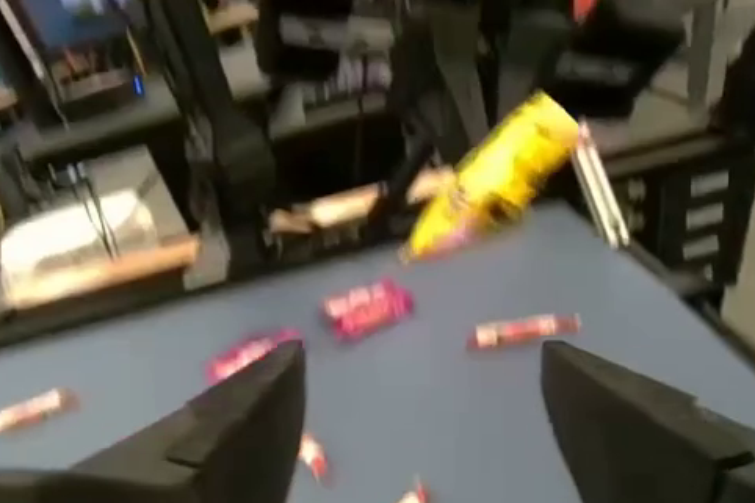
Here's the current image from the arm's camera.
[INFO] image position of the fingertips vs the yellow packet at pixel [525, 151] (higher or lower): Lower.
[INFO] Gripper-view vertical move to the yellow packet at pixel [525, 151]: Up.
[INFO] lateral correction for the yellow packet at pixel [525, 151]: Right.
